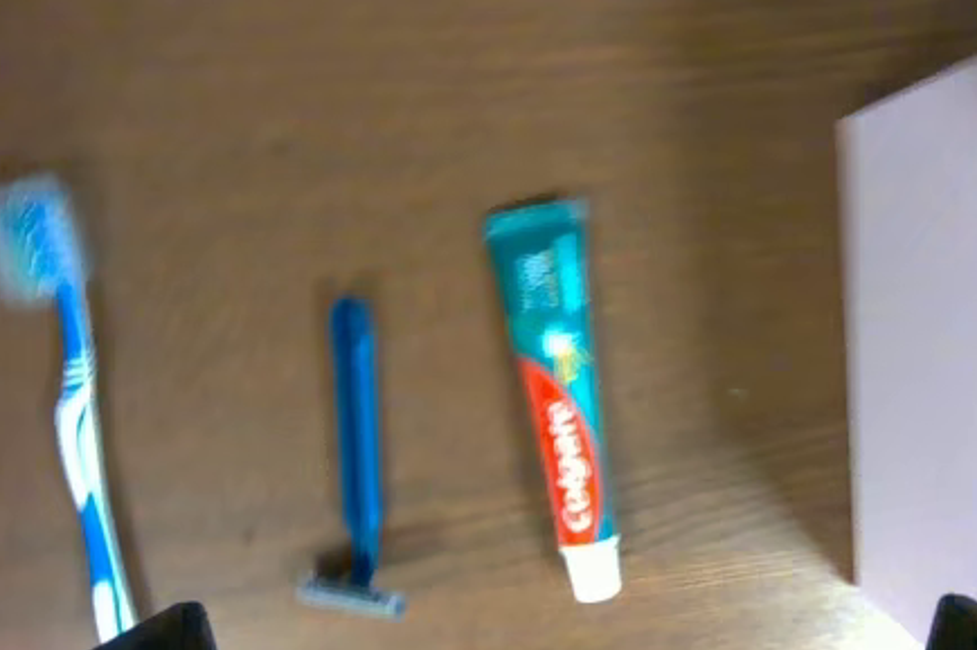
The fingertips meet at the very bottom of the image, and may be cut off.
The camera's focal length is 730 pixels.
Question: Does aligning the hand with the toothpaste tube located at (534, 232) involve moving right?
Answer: No

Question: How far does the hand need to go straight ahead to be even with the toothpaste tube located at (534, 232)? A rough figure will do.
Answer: ~19 cm

